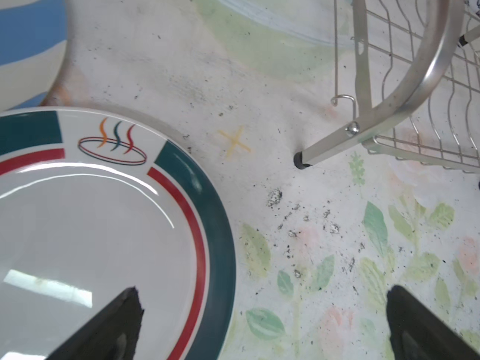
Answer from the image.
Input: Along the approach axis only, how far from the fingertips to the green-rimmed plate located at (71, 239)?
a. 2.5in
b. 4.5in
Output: a. 2.5in
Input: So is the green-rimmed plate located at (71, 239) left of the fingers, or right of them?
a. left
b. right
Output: a. left
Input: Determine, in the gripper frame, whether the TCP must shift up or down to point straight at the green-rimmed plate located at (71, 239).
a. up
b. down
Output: b. down
